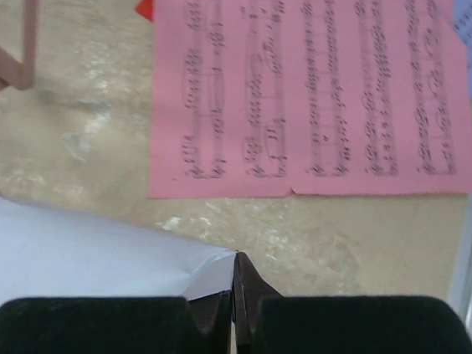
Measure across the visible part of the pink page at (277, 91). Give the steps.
Actual size ≈ 29.4 cm
Edge pixels: (154, 91), (467, 91)
Apparent size = 467 − 154 = 313 px
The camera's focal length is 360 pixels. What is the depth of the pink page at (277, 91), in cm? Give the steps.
Distance from the camera = focal length × actual size / apparent size = 360 × 29.4 / 313 = 33.8 cm
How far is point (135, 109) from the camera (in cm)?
33.2
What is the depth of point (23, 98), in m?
0.331
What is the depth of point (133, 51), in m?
0.343
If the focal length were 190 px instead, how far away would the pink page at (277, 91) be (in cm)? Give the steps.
Distance from the camera = focal length × actual size / apparent size = 190 × 29.4 / 313 = 17.8 cm
